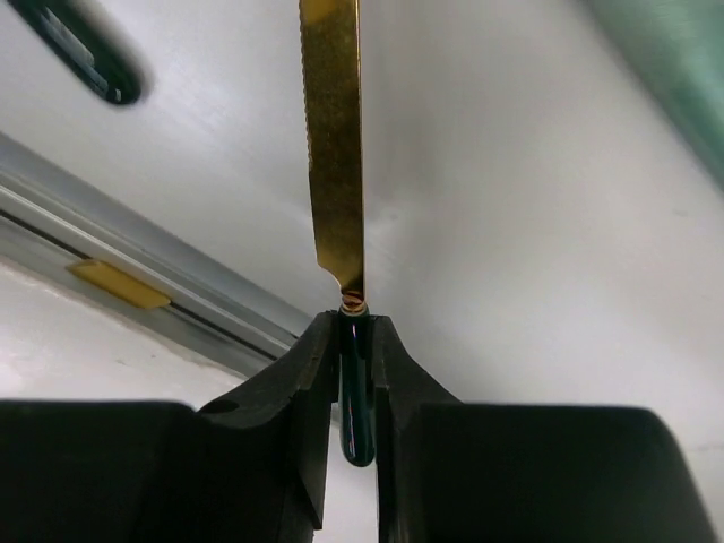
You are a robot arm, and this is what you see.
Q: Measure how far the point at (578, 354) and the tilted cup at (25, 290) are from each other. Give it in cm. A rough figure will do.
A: No tilted cup in view, so I can't say.
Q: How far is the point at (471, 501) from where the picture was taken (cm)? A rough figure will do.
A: I'd estimate 3 cm.
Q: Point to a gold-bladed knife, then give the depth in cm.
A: (333, 136), 11 cm
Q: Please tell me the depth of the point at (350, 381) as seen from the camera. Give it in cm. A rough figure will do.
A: I'd estimate 14 cm.
